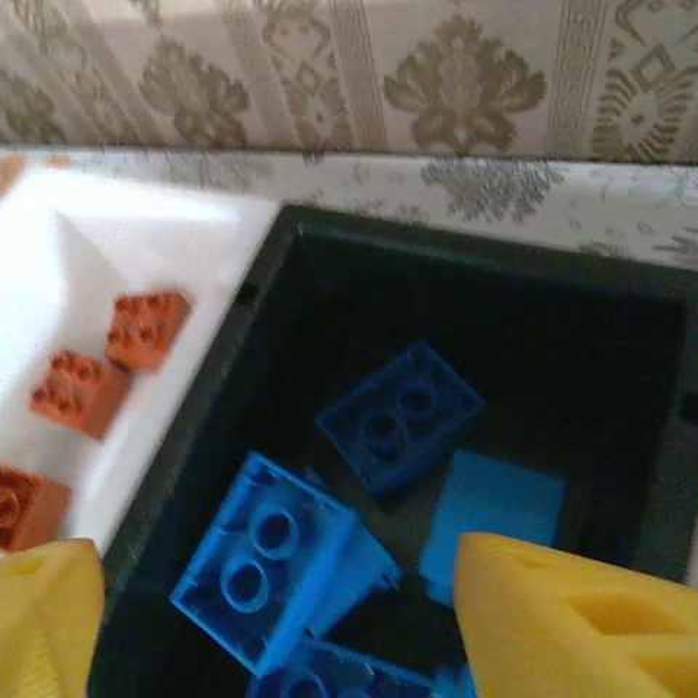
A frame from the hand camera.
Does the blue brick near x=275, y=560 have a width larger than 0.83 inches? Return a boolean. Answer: True
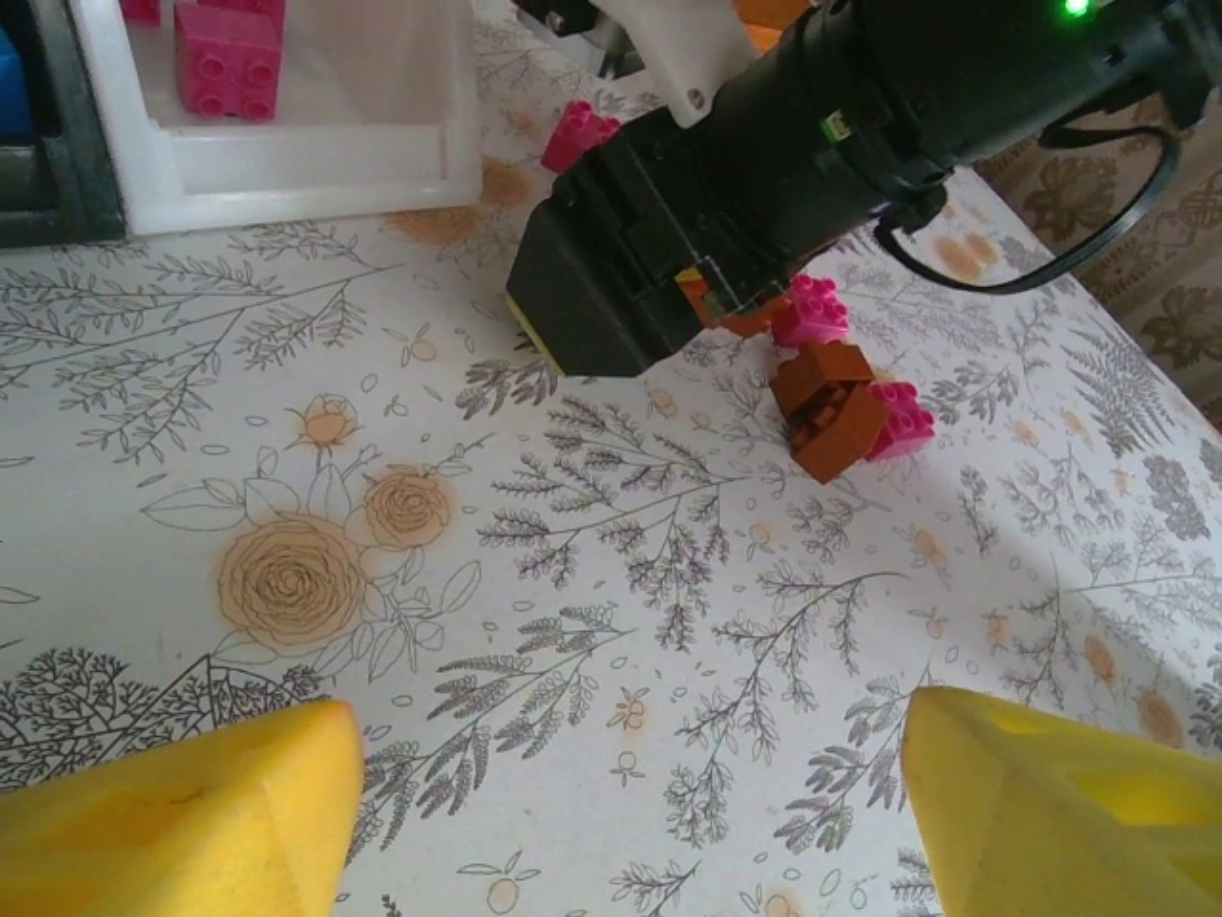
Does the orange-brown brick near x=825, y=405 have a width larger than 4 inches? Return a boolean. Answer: False
